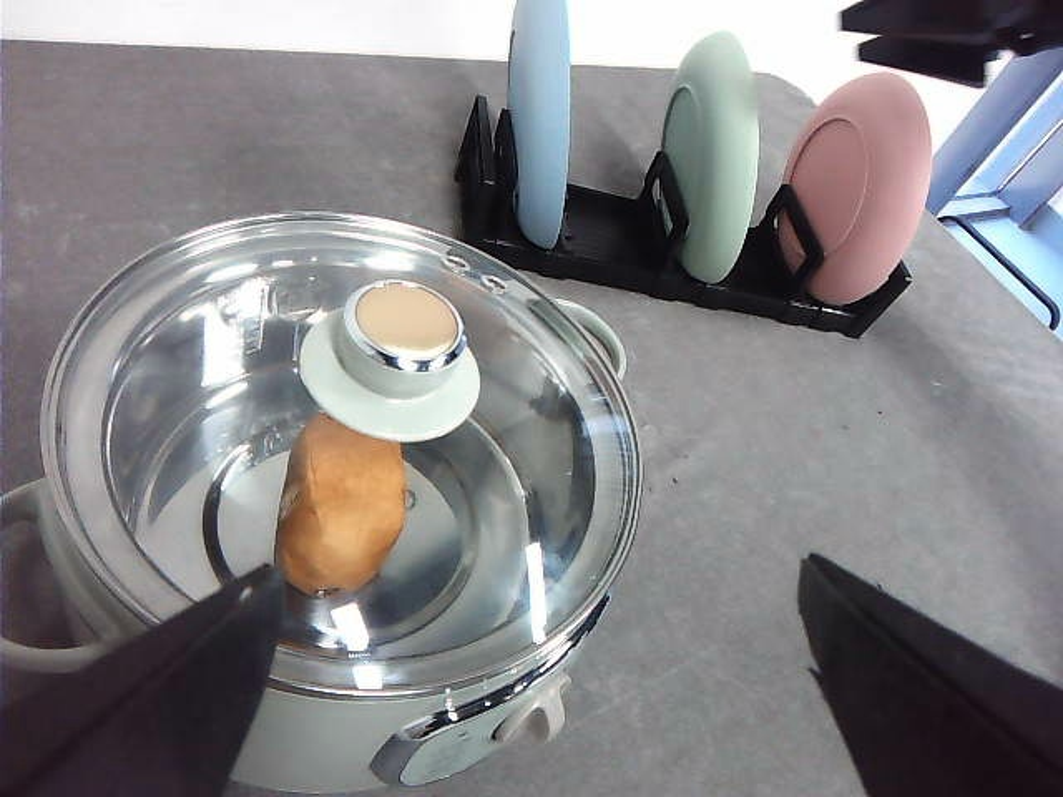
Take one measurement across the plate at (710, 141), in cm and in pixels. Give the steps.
Physical size ≈ 19.9 cm
Edge pixels: (710, 35), (710, 283)
Size in pixels = 283 - 35 = 248 px
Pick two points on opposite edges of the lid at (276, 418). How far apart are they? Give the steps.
Physical size ≈ 23.9 cm
Edge pixels: (73, 322), (613, 579)
Size in pixels = √((613 - 73)² + (579 - 322)²) = 598 px
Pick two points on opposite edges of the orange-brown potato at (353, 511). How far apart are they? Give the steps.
Physical size ≈ 5.5 cm
Edge pixels: (283, 497), (402, 521)
Size in pixels = √((402 - 283)² + (521 - 497)²) = 121 px
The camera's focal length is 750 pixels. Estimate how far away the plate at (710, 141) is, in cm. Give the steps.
Depth = focal length · physical size / size in pixels = 750 · 19.9 / 248 = 60.2 cm
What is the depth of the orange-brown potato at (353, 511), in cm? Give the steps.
Depth = focal length · physical size / size in pixels = 750 · 5.5 / 121 = 34.1 cm
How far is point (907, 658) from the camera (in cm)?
9.3
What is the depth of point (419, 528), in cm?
42.7
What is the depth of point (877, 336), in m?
0.769
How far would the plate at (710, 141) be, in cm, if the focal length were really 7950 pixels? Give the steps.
Depth = focal length · physical size / size in pixels = 7950 · 19.9 / 248 = 637.9 cm
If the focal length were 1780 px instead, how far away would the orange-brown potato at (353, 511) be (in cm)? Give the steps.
Depth = focal length · physical size / size in pixels = 1780 · 5.5 / 121 = 80.9 cm
